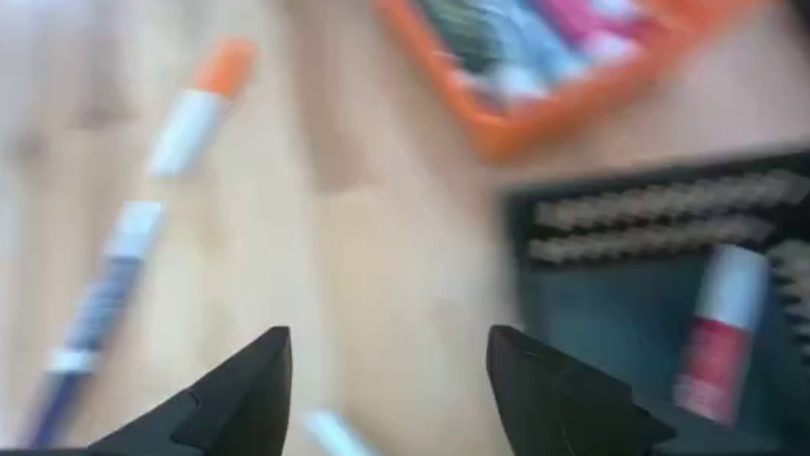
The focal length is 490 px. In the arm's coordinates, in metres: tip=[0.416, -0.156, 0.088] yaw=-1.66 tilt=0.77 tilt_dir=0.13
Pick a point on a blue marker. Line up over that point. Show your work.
Blue marker: at (132, 239)
Spot straight below the gripper: (418, 389)
Error right in the picture ≈ -0.142 m
Error up in the picture ≈ 0.079 m
Picture right, in the arm's axes = (cos(yaw), sin(yaw)) = (cos(-1.66), sin(-1.66)) = (-0.089, -0.996)
Picture up, in the arm's axes = (-sin(yaw), cos(yaw)) = (0.996, -0.089)
Move = error right * picture right + error up * picture up = -0.142 * (-0.089, -0.996) + 0.079 * (0.996, -0.089) = (0.091, 0.134) m
Goal = tip + move = (0.416, -0.156) + (0.091, 0.134) = (0.507, -0.022) m
Distance to move = sqrt(0.091^2 + 0.134^2) = 0.162 m
Lined up already (within 0.02 m)? 0.162 >= 0.02, so no
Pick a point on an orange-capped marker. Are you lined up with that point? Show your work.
Orange-capped marker: at (201, 103)
Spot straight below the gripper: (418, 389)
Error right in the picture ≈ -0.106 m
Error up in the picture ≈ 0.149 m
Picture right, in the arm's axes = (cos(yaw), sin(yaw)) = (cos(-1.66), sin(-1.66)) = (-0.089, -0.996)
Picture up, in the arm's axes = (-sin(yaw), cos(yaw)) = (0.996, -0.089)
Move = error right * picture right + error up * picture up = -0.106 * (-0.089, -0.996) + 0.149 * (0.996, -0.089) = (0.158, 0.092) m
Goal = tip + move = (0.416, -0.156) + (0.158, 0.092) = (0.574, -0.064) m
Distance to move = sqrt(0.158^2 + 0.092^2) = 0.183 m
Lined up (within 0.02 m)? 0.183 >= 0.02, so no
